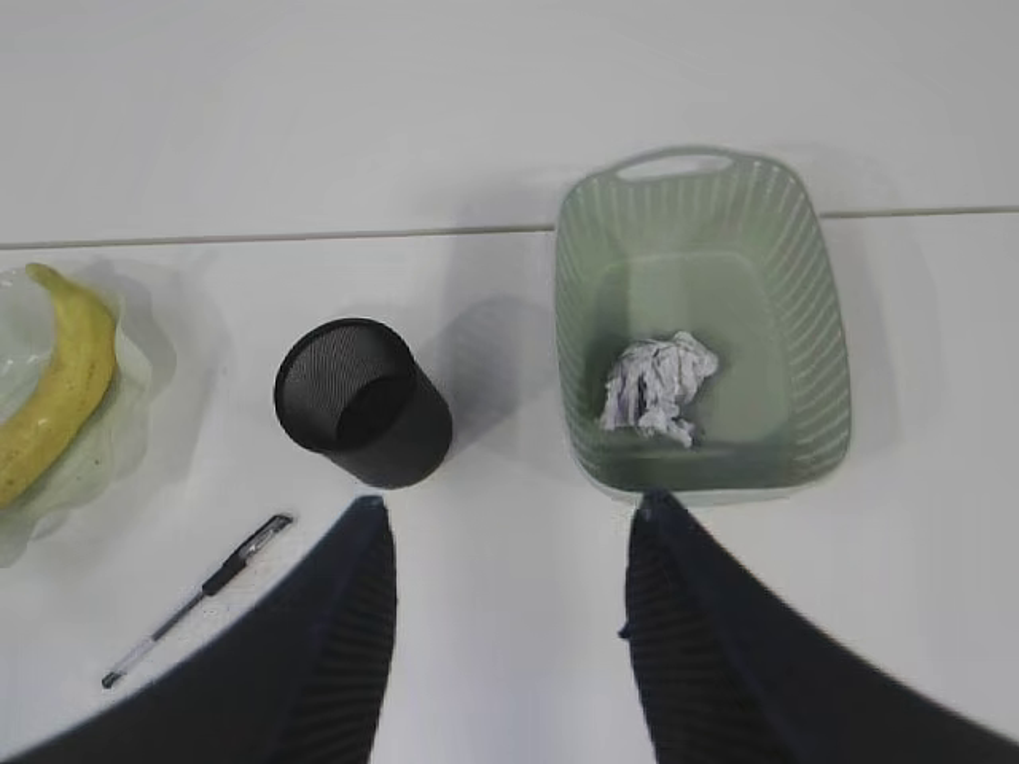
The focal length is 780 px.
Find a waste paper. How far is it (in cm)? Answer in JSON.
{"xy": [656, 385], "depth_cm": 47.8}
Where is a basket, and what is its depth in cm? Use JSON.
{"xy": [828, 350], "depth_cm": 44.3}
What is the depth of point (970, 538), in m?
0.452
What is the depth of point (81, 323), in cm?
54.3
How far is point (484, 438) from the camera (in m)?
0.523
